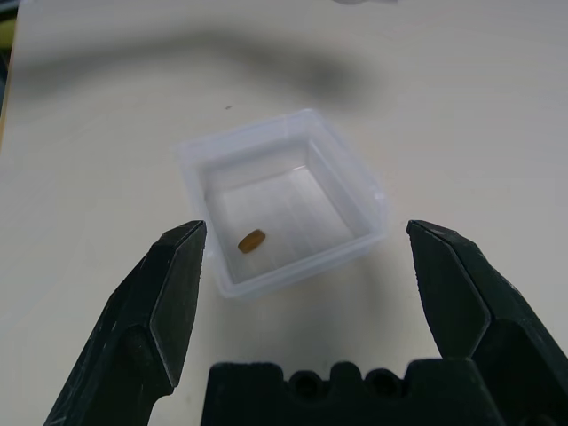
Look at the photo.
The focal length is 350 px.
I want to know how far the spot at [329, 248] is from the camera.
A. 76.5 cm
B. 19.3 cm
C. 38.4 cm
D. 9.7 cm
B
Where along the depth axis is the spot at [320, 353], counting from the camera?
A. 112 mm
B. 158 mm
B
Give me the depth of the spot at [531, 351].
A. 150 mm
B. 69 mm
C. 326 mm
B
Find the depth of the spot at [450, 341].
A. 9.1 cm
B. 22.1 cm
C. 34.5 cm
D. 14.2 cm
A
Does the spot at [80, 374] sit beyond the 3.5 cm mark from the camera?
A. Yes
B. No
A
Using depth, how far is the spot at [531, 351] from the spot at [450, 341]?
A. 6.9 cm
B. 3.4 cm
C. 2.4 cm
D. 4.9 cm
C
